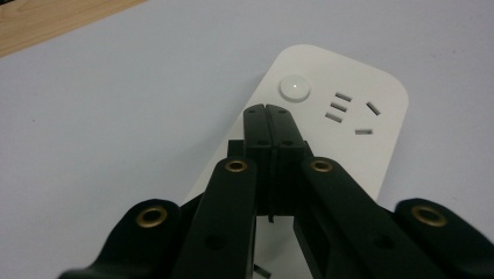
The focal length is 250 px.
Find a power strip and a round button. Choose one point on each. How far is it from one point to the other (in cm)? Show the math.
Power strip: at (354, 134), depth ~ 11.3 cm
Round button: at (294, 87), depth ~ 12.3 cm
Offset in the image plane ~ 3.4 cm
Depth offset = 12.3 - 11.3 = 1.0 cm
Distance = sqrt(offset in the image plane**2 + depth offset**2) = sqrt(3.4**2 + 1.0**2) = 3.5 cm
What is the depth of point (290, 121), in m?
0.094
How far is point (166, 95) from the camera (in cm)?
16.3
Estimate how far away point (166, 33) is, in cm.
18.9
